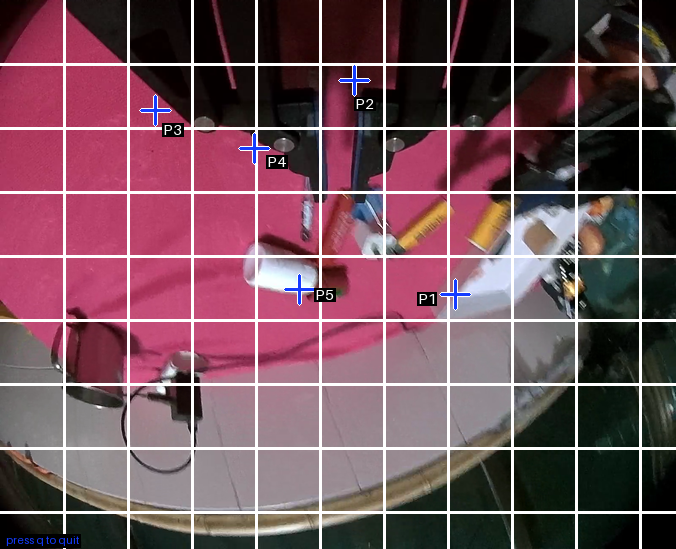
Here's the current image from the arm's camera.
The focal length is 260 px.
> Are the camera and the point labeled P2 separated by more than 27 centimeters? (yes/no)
No.
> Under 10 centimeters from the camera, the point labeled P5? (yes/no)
No.
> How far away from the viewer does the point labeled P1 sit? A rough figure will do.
Roughly 34 centimeters.
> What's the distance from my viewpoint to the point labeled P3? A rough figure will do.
Roughly 11 centimeters from the viewpoint.
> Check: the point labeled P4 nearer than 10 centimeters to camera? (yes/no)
No.
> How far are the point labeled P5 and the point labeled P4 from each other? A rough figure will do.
Straight line: 13 centimeters.
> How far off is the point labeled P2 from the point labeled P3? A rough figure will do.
roughly 13 centimeters
